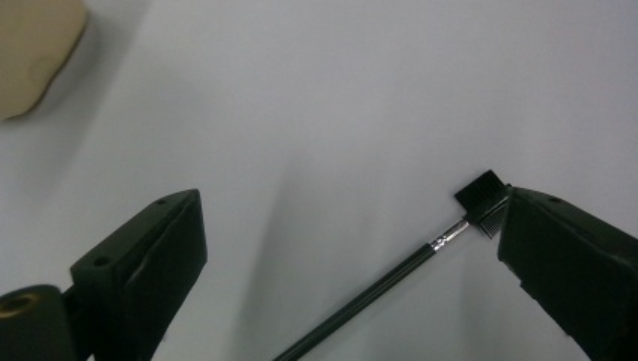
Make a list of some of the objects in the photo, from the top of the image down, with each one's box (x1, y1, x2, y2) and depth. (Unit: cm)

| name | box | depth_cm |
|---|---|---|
| beige object | [0, 0, 87, 120] | 14.7 |
| black eyebrow brush | [274, 170, 509, 361] | 15.5 |

